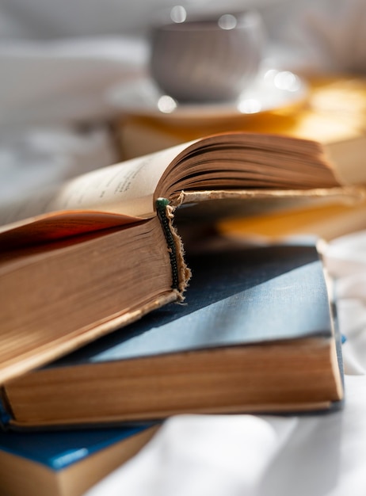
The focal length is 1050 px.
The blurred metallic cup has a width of 81mm.
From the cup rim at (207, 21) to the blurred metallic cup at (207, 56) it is 28mm.
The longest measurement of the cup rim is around 77mm.
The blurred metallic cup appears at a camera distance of 728mm.
